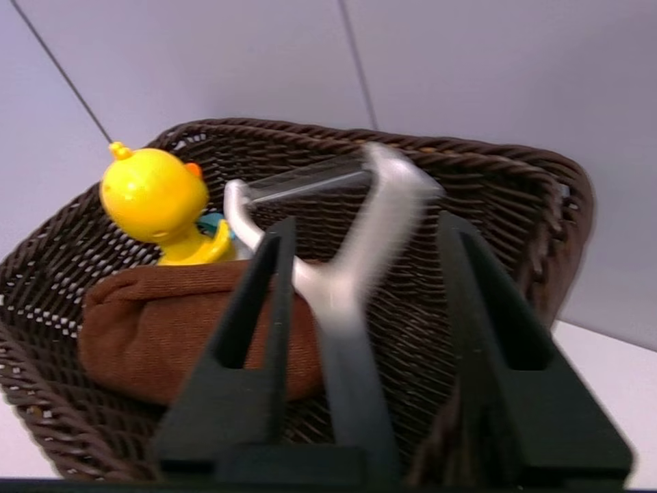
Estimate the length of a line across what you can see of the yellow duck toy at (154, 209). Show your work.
Physical span ≈ 5.8 cm
Edge pixels: (118, 227), (206, 185)
Apparent span = sqrt((206 - 118)^2 + (227 - 185)^2) = 98 px
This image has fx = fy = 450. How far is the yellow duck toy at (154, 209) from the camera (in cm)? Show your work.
Depth = focal length * physical span / apparent span = 450 * 5.8 / 98 = 26.6 cm
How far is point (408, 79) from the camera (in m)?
0.204
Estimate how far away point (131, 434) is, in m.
0.175
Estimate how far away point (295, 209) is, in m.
0.298
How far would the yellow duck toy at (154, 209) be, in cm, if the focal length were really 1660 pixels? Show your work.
Depth = focal length * physical span / apparent span = 1660 * 5.8 / 98 = 98.2 cm
